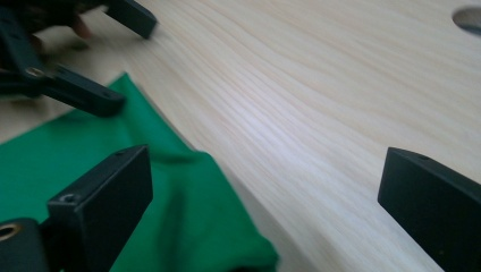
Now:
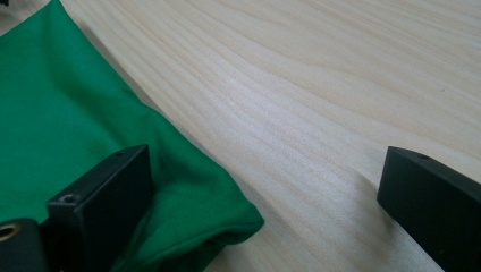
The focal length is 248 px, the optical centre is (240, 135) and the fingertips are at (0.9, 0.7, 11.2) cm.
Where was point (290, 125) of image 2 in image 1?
[343, 157]
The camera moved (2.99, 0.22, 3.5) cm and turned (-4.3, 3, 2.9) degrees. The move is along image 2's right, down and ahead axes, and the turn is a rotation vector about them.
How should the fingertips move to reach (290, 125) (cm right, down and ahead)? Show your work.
In image 1: (343, 157)
Lens distortion: small
With the camera's turn undone = (343, 157) rotated by (4.3, -3, -2.9) degrees = (328, 133)
Parallax in x = 328 − 290 = 38 px
Pixels from centre = 328 − 240 = 88 px
Depth = (focal length × move right − pixels from centre × move ahead) ÷ parallax = (248 × 2.99 − 88 × 3.5) ÷ 38 = (741.52 − 308) ÷ 38 = 433.52 ÷ 38 = 11.4 cm
Right of the camera = (x − centre x) × depth ÷ focal length = (290 − 240) × 11.4 ÷ 248 = 2.3 cm
Down from the camera = (y − centre y) × depth ÷ focal length = (125 − 135) × 11.4 ÷ 248 = -0.5 cm
From the fingertips = (right, down, depth) − fingertips = (2.3, -0.5, 11.4) − (0.9, 0.7, 11.2) = (1.4, -1.2, 0.2) cm
Would the fingertips close on that exact spot? maybe
